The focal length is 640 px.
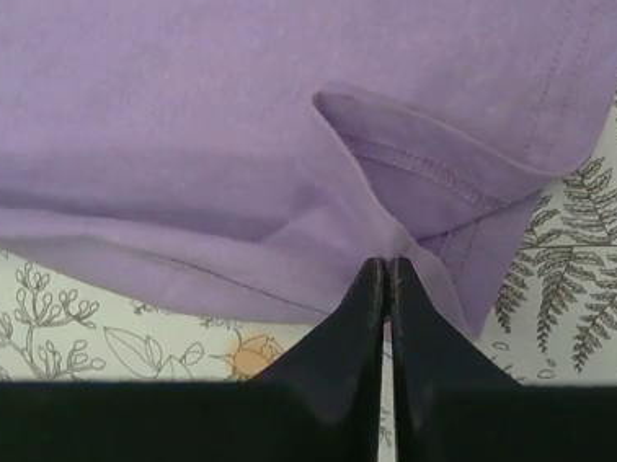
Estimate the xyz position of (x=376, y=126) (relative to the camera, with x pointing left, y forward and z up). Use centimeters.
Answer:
(-2.1, 19.3, 3.2)

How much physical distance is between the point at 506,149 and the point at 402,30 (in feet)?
0.156

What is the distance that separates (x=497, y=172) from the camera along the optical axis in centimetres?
18.2

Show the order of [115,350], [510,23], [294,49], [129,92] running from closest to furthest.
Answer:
[510,23]
[294,49]
[129,92]
[115,350]

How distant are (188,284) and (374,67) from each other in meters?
0.095

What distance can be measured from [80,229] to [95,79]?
5.0 centimetres

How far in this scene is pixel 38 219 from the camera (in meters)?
0.229

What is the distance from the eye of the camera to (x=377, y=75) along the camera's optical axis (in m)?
0.192

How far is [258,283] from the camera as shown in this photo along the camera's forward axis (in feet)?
0.695

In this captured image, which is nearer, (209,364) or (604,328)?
(604,328)

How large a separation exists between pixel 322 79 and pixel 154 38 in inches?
2.28

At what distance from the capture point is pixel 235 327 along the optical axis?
0.231 m

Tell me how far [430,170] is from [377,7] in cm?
5.1

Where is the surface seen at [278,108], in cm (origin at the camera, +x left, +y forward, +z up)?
(0.9, 20.4, 3.9)

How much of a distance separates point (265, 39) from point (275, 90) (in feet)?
0.052

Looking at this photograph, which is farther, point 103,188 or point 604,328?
point 103,188

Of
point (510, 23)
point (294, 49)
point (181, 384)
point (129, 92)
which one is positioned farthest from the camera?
point (129, 92)

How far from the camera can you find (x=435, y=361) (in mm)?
86

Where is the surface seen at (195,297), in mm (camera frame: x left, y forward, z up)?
(38, 225, -22)

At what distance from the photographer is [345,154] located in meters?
0.192

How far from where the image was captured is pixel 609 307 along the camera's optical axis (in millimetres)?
188

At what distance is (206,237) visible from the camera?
21.4 cm

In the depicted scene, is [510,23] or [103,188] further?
[103,188]
